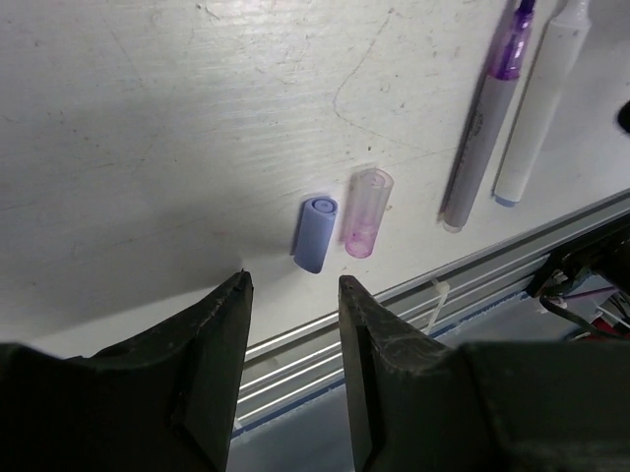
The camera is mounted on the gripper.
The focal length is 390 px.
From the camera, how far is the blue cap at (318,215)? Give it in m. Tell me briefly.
The range from the camera to the blue cap at (318,215) is 0.140 meters.
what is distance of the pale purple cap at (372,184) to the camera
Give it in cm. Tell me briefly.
In this image, the depth of the pale purple cap at (372,184) is roughly 14.2 centimeters.
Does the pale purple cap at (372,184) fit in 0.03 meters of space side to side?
Yes
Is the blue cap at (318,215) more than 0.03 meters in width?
No
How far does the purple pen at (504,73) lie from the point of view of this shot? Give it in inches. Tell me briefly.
Along the camera's viewing axis, the purple pen at (504,73) is 5.2 inches out.
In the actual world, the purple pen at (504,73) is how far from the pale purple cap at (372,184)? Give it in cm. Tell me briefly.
The purple pen at (504,73) and the pale purple cap at (372,184) are 5.9 centimeters apart.
